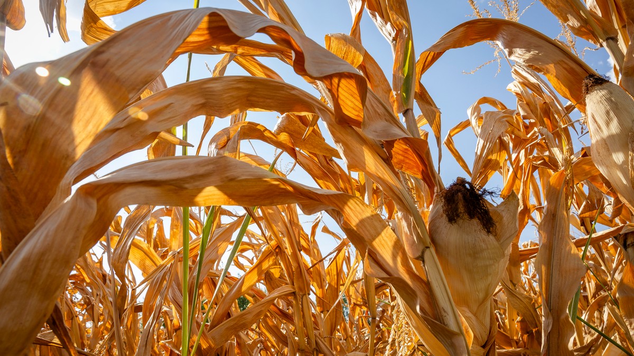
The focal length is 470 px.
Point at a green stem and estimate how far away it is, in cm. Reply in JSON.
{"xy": [229, 261], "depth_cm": 70.6}
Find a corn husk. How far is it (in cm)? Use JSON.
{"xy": [473, 255], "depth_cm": 52.6}
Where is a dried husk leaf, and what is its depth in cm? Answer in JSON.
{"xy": [557, 268], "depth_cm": 65.7}
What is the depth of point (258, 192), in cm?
50.2
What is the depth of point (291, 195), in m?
0.53
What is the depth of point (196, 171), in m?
0.46
